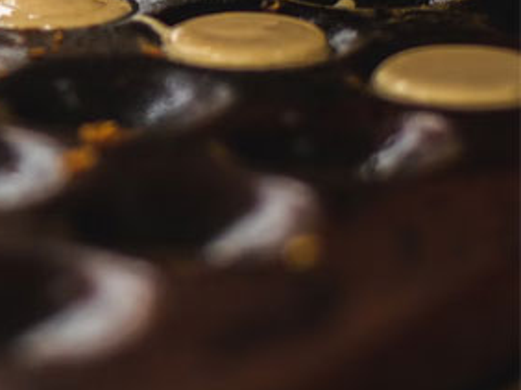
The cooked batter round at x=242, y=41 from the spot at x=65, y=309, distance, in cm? Straight line: 12.2 cm.
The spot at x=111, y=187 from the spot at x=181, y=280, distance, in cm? Straight line: 4.1 cm.
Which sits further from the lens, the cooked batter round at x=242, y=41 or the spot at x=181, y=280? the cooked batter round at x=242, y=41
